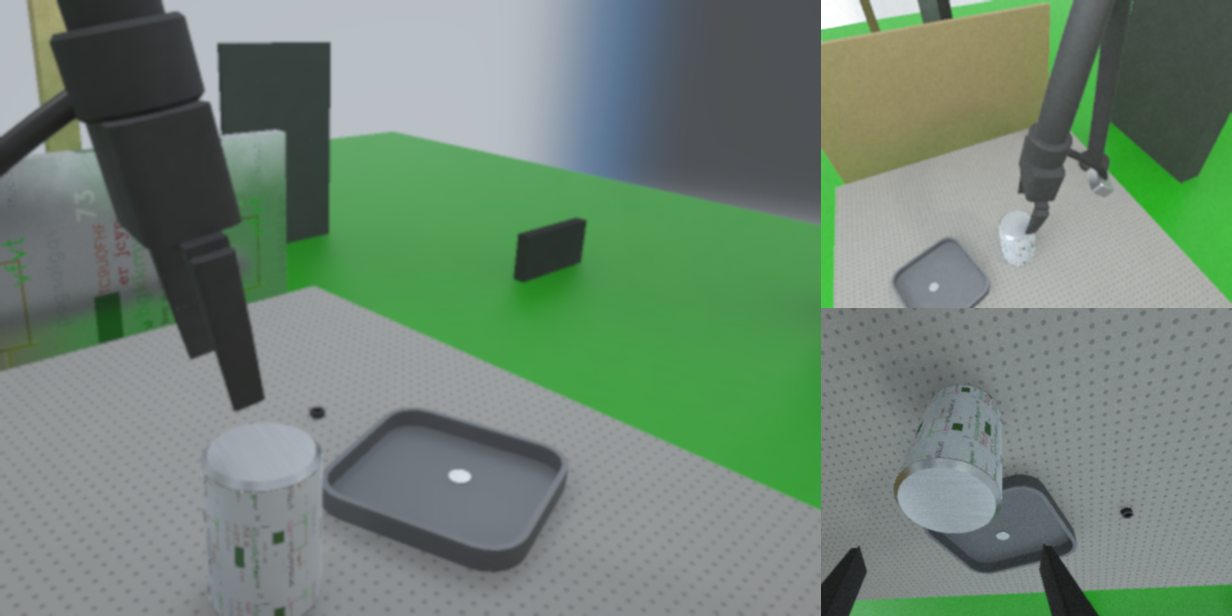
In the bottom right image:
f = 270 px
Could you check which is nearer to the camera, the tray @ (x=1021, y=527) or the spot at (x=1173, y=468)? The spot at (x=1173, y=468)
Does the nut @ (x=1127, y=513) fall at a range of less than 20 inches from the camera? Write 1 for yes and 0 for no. 1
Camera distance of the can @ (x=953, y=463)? Around 15.2 centimetres
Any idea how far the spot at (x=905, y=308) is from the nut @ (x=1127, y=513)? Around 32.9 centimetres
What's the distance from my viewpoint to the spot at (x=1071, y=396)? Around 25.1 centimetres
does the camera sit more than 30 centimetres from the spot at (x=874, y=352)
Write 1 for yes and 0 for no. 0
